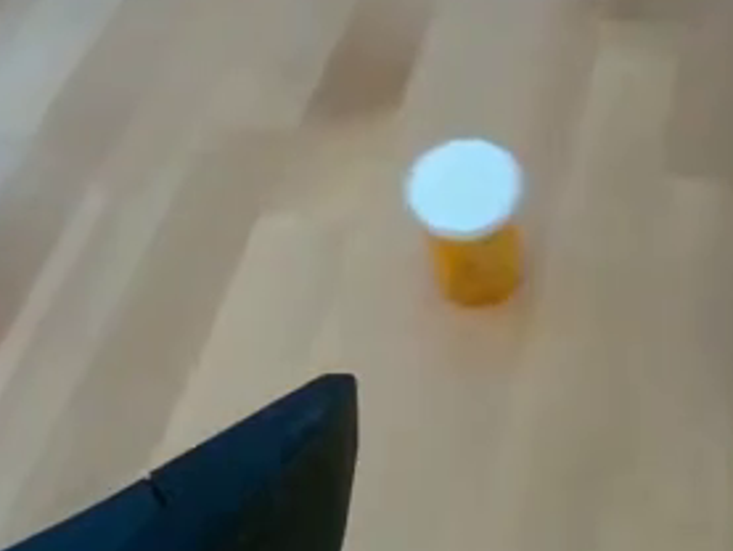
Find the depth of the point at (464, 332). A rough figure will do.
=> 15 in from the camera.
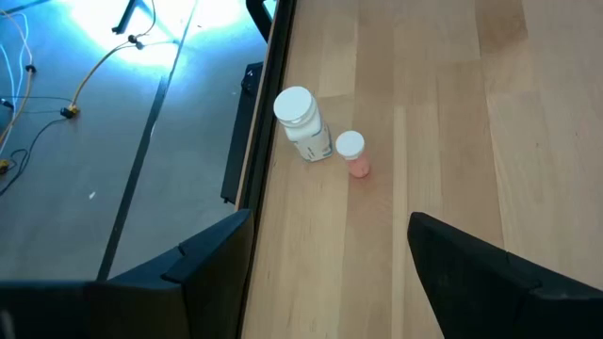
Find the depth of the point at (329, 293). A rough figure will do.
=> 12 in from the camera.
